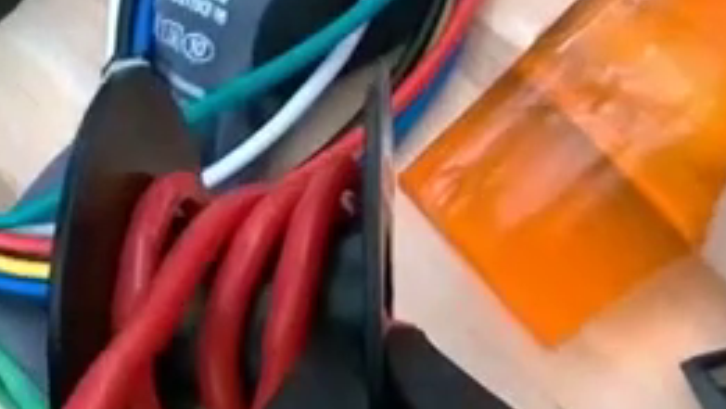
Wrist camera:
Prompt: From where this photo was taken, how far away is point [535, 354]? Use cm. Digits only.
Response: 20.1

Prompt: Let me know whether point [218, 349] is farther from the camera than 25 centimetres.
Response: No

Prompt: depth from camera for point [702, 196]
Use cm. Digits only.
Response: 16.2

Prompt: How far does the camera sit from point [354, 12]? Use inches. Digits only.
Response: 8.1

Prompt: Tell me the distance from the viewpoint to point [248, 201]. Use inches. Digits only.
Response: 4.6

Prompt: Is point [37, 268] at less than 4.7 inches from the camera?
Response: No

